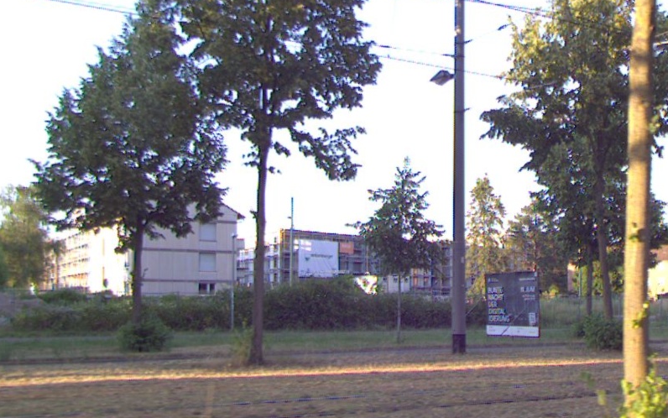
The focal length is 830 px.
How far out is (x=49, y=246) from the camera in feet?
250

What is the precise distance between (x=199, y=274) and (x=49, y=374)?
219ft

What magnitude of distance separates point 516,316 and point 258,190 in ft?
62.3

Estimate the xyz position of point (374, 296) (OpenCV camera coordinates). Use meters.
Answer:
(2.22, 4.49, 43.85)

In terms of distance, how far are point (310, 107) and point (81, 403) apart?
971 centimetres

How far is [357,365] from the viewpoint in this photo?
15.1m

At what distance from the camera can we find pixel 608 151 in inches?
880

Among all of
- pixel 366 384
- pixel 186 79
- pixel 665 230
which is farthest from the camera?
pixel 665 230

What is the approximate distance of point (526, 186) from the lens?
3651 cm

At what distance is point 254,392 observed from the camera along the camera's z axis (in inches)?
429

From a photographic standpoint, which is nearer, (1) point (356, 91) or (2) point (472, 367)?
(2) point (472, 367)

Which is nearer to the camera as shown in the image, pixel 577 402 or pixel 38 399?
pixel 577 402

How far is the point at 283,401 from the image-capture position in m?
9.77

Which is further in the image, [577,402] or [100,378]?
[100,378]

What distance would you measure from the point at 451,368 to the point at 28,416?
731cm

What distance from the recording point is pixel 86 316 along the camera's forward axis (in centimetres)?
3797

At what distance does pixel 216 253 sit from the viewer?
81268 millimetres

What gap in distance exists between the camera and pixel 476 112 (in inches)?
844

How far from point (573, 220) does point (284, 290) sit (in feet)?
48.0

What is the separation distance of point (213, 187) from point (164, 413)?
67.9 ft

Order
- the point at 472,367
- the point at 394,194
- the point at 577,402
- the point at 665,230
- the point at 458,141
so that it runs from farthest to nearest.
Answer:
1. the point at 665,230
2. the point at 394,194
3. the point at 458,141
4. the point at 472,367
5. the point at 577,402

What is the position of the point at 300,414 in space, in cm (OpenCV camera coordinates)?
(-35, 214, 896)

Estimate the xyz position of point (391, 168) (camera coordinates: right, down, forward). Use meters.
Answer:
(2.34, -1.56, 33.02)
